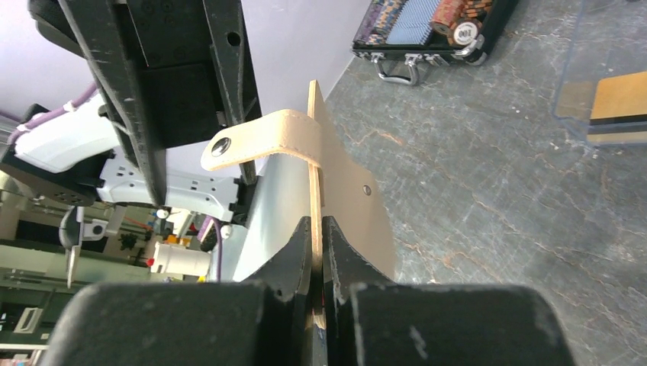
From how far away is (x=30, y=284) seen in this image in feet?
14.681

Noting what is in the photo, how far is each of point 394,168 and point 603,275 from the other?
270 mm

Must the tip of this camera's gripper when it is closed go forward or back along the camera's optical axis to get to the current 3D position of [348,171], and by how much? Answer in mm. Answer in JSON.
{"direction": "forward", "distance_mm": 25}

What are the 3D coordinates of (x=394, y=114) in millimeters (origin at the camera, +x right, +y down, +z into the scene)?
(113, -108, 509)

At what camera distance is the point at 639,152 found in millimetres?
248

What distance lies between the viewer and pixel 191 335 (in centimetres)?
3.0

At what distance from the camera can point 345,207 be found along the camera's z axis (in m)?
0.161

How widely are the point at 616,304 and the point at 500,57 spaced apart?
27.5 cm

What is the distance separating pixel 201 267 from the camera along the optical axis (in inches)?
40.94

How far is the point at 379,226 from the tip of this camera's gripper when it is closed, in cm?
5.7

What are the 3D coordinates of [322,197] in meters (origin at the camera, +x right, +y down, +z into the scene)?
(0.000, 0.006, 0.136)

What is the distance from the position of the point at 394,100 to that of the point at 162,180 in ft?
1.405

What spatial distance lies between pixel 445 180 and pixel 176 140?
0.302m

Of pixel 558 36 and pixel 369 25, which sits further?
pixel 369 25

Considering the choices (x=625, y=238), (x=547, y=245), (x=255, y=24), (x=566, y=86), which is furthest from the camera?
(x=255, y=24)

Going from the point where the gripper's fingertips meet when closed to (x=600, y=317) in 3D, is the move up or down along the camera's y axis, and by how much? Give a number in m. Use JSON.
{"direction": "down", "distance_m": 0.080}

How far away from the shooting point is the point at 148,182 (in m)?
0.155

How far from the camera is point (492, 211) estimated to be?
1.086 ft

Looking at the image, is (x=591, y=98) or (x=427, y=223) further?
(x=427, y=223)

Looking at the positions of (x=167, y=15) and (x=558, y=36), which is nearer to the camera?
(x=167, y=15)

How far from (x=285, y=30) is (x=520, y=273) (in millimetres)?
606

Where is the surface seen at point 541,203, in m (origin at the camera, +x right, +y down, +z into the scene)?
(0.198, 0.018, 0.295)

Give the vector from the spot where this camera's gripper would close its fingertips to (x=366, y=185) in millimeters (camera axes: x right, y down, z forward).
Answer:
(27, -16, 42)

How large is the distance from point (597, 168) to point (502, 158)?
0.273ft

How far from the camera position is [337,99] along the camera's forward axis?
2.232ft

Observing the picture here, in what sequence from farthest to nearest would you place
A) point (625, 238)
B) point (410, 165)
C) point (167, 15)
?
point (410, 165) → point (625, 238) → point (167, 15)

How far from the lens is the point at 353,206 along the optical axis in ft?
0.563
